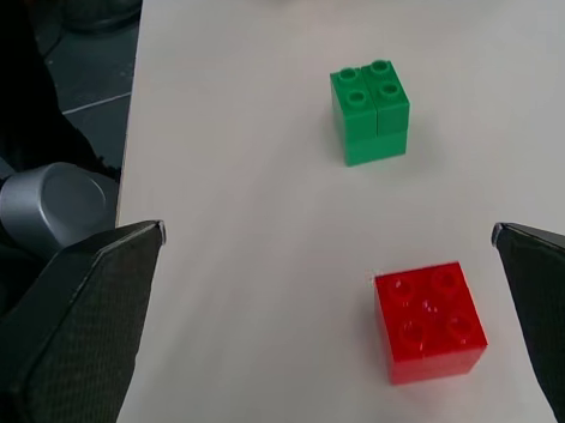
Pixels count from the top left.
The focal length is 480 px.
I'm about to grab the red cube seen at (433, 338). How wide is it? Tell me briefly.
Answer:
It measures about 0.031 meters.
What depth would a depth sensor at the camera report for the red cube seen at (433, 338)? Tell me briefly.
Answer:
I'd say 0.151 meters.
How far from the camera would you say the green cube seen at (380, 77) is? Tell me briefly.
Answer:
Roughly 0.215 meters from the viewpoint.
